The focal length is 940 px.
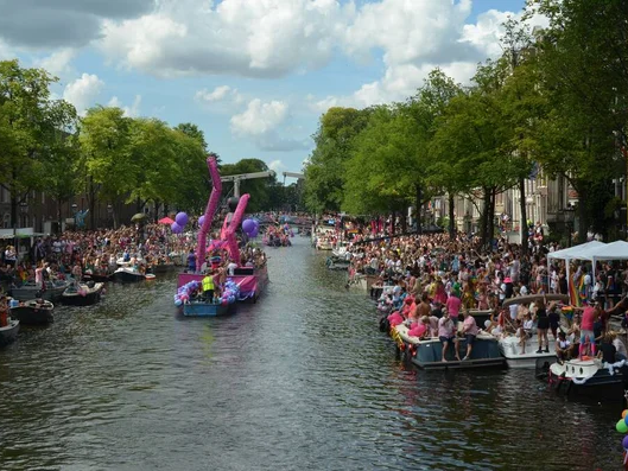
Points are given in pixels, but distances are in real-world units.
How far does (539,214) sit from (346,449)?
198ft

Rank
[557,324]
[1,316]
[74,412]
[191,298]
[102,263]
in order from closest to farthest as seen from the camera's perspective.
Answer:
[74,412]
[557,324]
[1,316]
[191,298]
[102,263]

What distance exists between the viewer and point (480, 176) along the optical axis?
169ft

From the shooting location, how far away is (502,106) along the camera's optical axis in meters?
50.4

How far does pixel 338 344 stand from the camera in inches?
1302

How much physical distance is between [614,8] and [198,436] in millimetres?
19621

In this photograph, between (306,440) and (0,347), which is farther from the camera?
(0,347)

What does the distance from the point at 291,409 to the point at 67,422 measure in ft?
17.1

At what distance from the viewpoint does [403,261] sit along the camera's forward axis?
5870cm

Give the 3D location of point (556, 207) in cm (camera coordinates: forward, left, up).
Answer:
(6716, -1722, 203)

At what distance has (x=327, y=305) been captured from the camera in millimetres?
46501

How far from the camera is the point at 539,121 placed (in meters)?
45.6

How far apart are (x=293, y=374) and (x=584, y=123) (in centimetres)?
1348

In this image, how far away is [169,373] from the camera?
89.4 feet

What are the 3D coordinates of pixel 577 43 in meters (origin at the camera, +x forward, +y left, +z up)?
(31.99, -8.92, 6.51)

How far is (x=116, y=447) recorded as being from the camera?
63.0 ft

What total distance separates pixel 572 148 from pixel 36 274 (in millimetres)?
25443

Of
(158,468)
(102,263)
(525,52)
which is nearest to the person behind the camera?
(158,468)

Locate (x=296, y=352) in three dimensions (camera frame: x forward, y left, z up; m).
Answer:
(31.25, 0.59, -3.89)

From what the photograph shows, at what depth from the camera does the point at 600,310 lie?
79.2 feet

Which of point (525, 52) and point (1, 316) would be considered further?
point (525, 52)

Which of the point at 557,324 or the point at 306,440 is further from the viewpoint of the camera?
the point at 557,324

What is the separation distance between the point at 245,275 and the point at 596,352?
2604cm
